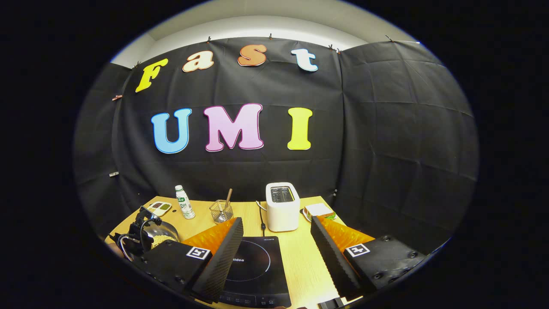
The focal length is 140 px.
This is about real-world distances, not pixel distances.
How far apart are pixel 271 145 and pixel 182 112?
26.11 inches

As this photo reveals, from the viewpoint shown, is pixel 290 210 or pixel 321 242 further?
pixel 290 210

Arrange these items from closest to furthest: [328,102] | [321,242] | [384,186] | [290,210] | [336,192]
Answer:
[321,242] < [290,210] < [384,186] < [328,102] < [336,192]

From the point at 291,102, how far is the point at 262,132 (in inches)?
12.36

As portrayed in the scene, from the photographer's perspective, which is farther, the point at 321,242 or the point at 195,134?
the point at 195,134

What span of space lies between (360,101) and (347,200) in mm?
896

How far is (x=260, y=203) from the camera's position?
757mm

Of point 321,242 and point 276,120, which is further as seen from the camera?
point 276,120

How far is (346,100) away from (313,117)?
39.1 cm

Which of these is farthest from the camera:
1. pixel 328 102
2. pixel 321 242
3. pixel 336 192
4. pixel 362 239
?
pixel 336 192

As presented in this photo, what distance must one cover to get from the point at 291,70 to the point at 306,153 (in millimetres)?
725

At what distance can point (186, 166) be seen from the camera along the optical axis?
77.3 centimetres

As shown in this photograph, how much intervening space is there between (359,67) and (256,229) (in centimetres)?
148.1

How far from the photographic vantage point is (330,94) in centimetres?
93.0

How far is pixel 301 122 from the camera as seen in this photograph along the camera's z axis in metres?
0.90

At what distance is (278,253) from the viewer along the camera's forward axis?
0.33 metres

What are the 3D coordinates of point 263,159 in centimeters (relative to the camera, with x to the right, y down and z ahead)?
(-7.0, 1.0, 88.2)

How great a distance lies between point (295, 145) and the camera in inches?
36.02

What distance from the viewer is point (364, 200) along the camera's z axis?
80.5 centimetres

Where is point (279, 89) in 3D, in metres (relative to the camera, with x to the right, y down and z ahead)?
(0.028, -0.538, 0.835)

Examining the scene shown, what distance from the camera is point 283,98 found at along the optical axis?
852mm

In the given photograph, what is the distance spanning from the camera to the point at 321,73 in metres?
0.89

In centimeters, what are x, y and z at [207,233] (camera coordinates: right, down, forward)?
(-6.1, 7.7, 9.6)
